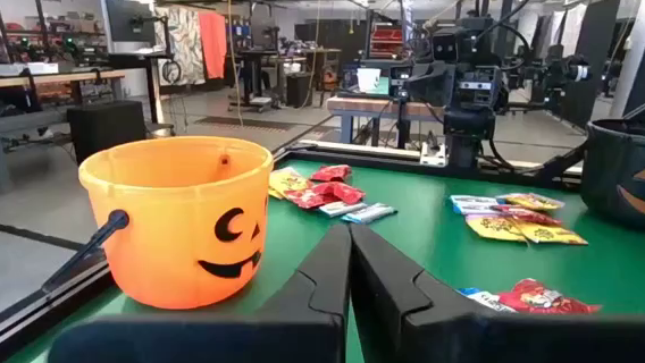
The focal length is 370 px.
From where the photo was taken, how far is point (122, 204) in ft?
0.918

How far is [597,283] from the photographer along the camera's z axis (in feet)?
1.325

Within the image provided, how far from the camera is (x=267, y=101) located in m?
5.716

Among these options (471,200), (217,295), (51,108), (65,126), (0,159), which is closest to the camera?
(217,295)

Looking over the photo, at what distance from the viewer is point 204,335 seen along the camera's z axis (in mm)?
35

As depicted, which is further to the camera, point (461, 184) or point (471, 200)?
point (461, 184)

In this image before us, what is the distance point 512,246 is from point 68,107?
3953 mm

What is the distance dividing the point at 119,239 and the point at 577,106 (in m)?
6.528

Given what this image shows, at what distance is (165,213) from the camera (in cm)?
28.2

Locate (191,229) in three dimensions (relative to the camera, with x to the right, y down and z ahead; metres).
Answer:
(-0.105, 0.039, 0.294)

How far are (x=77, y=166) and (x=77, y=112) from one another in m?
0.663

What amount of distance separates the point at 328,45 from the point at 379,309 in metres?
5.873

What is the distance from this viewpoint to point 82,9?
14.604 ft

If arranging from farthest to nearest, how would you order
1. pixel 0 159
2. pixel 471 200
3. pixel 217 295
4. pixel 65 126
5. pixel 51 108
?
pixel 65 126 → pixel 51 108 → pixel 0 159 → pixel 471 200 → pixel 217 295

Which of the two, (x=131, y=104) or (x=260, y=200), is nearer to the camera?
(x=260, y=200)

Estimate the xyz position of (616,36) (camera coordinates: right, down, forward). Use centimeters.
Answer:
(391.4, -193.3, 488.9)

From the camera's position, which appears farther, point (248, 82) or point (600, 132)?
point (248, 82)

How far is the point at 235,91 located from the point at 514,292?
570.2 cm

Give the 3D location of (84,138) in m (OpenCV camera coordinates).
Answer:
(-2.054, -0.368, 3.120)

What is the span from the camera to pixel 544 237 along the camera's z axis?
486 mm

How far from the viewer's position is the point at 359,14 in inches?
210.53

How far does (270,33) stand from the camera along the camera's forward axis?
5.477 metres

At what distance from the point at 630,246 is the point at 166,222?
0.561 meters
